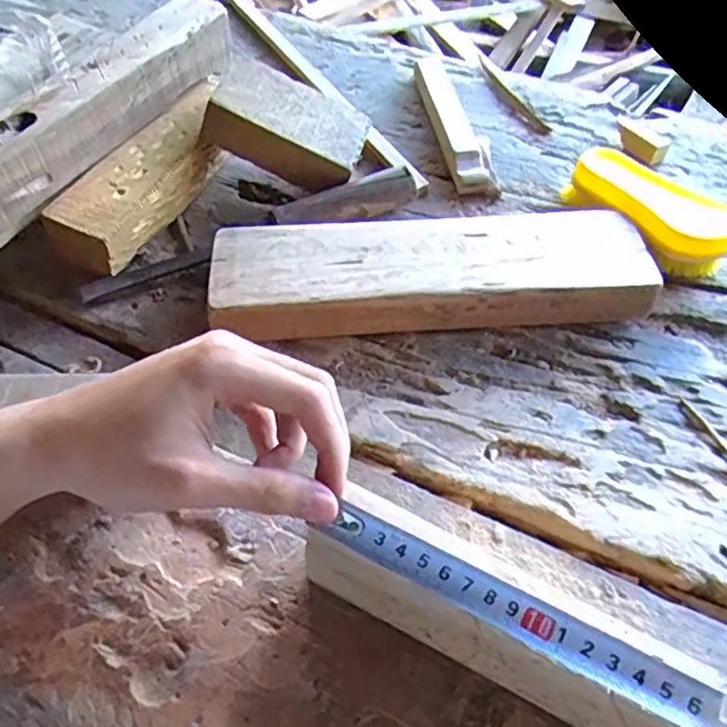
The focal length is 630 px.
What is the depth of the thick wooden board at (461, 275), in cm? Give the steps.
Opposite edges: (209, 289), (658, 266)
Real span ≈ 30.5 cm
Apparent span = √((658 − 209)² + (289 − 266)²) = 450 px
Distance from the camera = focal length × real span ÷ apparent span = 630 × 30.5 ÷ 450 = 42.7 cm
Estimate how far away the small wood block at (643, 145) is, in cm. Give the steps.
Opposite edges: (617, 124), (667, 151)
Real span ≈ 4.7 cm
Apparent span = √((667 − 617)² + (151 − 124)²) = 57 px
Distance from the camera = focal length × real span ÷ apparent span = 630 × 4.7 ÷ 57 = 51.9 cm
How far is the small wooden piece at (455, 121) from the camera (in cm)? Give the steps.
Opposite edges: (430, 56), (483, 194)
Real span ≈ 12.9 cm
Apparent span = √((483 − 430)² + (194 − 56)²) = 148 px
Distance from the camera = focal length × real span ÷ apparent span = 630 × 12.9 ÷ 148 = 54.9 cm
